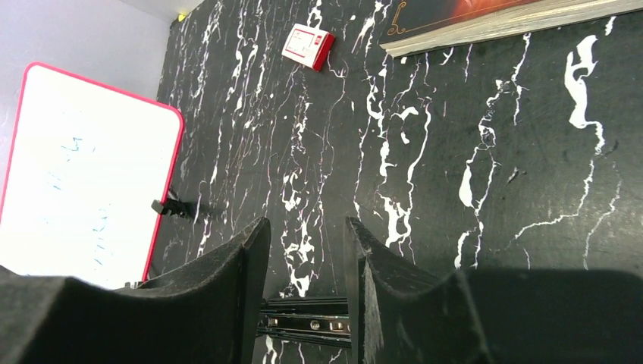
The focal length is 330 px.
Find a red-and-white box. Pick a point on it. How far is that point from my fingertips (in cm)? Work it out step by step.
Where the fingertips would meet: pixel (304, 224), depth ≈ 14.9 cm
Red-and-white box: pixel (308, 42), depth ≈ 35.1 cm
Forward = object depth − fingertip depth = 35.1 − 14.9 = 20.2 cm
Right of the fingertips ≈ -0.6 cm
Down from the fingertips ≈ -17.1 cm
Straight-line distance = √(forward² + right² + down²) = √(20.2² + (-0.6)² + (-17.1)²) = 26.5 cm
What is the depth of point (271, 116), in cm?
39.9
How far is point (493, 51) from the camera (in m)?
0.217
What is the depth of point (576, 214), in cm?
17.1
